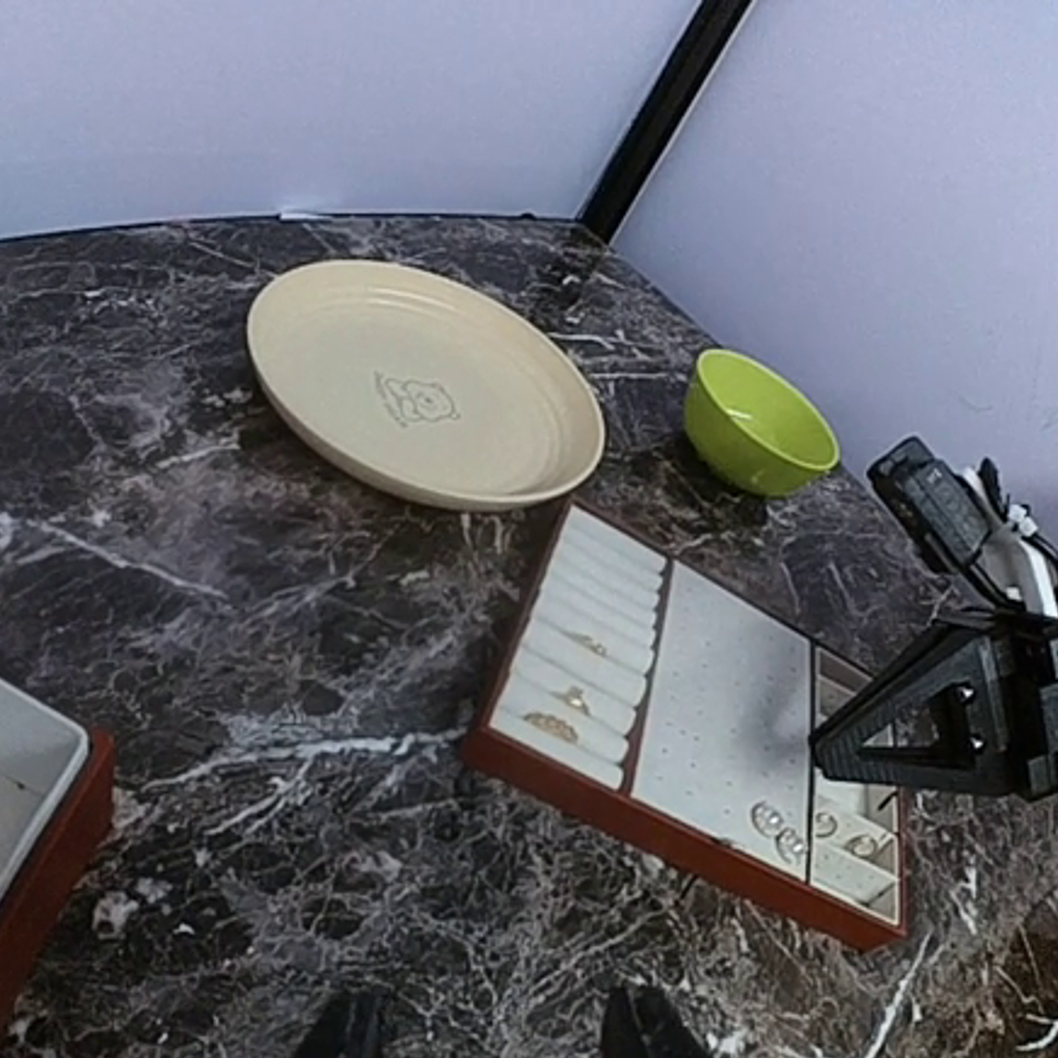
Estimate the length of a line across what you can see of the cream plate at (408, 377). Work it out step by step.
Real span ≈ 19.5 cm
Opposite edges: (255, 304), (591, 472)
Span in the image = √((591 - 255)² + (472 - 304)²) = 376 px
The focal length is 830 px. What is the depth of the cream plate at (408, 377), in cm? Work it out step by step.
Depth = focal length × real span / span in the image = 830 × 19.5 / 376 = 43.0 cm
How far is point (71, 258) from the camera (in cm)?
41.3
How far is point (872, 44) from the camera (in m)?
0.554
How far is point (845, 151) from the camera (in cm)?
60.9
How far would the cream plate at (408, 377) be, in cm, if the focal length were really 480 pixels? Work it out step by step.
Depth = focal length × real span / span in the image = 480 × 19.5 / 376 = 24.9 cm
